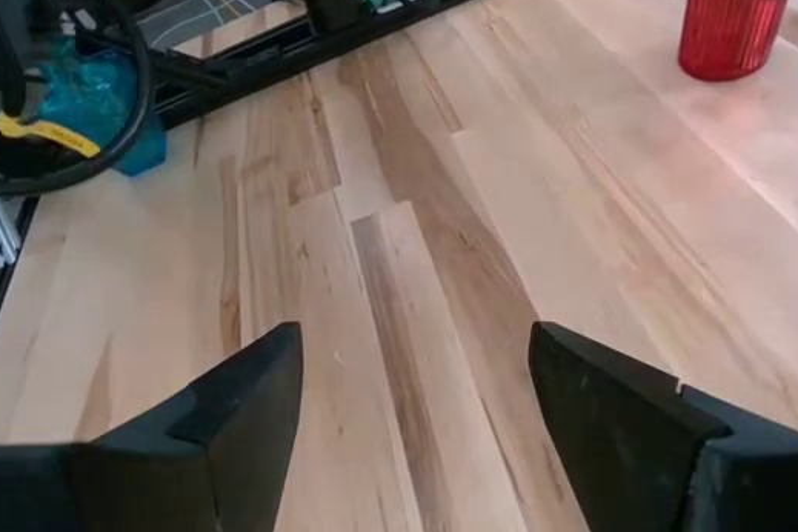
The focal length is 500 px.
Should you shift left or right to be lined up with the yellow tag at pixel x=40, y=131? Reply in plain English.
Relative to the gripper, the yellow tag at pixel x=40, y=131 is on the left.

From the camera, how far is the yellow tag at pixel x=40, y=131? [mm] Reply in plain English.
Looking through the camera, the yellow tag at pixel x=40, y=131 is about 413 mm away.

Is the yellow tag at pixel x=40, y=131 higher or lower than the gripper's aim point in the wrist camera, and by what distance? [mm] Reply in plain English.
In end-effector coordinates, the vertical delta from the gripper's pointing axis to the yellow tag at pixel x=40, y=131 is 10 mm up.

